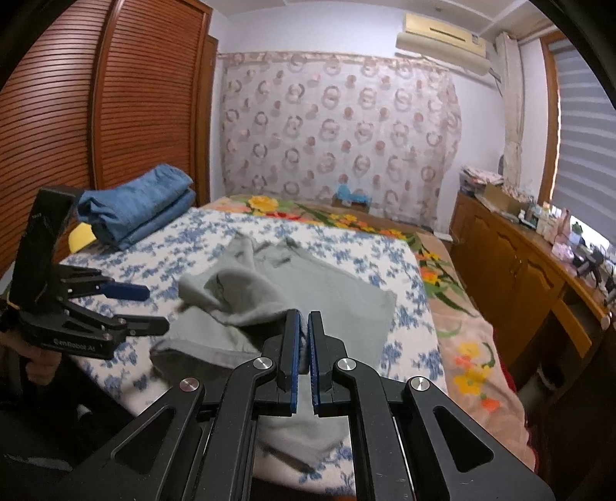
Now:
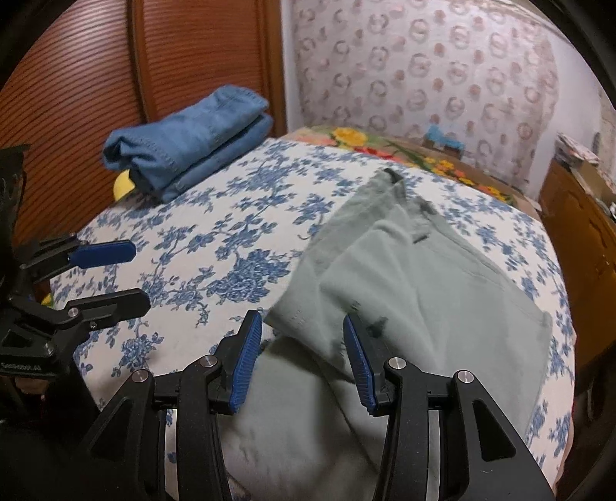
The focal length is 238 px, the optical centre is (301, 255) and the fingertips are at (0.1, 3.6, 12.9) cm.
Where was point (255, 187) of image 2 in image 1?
[183, 241]
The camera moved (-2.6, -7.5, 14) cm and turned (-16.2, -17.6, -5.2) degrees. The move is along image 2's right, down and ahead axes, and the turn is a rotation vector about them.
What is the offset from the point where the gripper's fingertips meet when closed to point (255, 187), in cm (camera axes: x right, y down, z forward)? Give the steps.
Match in image 1: (183, 241)
Lens distortion: small
Without the rotation = (183, 241) rotated by (16.2, 17.6, 5.2) degrees = (265, 168)
Disparity in y = 168 - 187 = -19 px
Pixels from centre = 168 - 255 = -87 px
Depth = (focal length · move down - pixels from centre · move ahead) / disparity = (238 · (-7.5) - (-87) · 14) / (-19) = (-1785 - (-1218)) / (-19) = -567 / (-19) = 29.8 cm
Right of the camera ≈ -6.1 cm
Down from the camera ≈ -8.8 cm
From the fingertips = (right, down, depth) - fingertips = (-6.1, -8.8, 29.8) - (0.1, 3.6, 12.9) = (-6.2, -12.4, 16.9) cm
Between the fingers? no
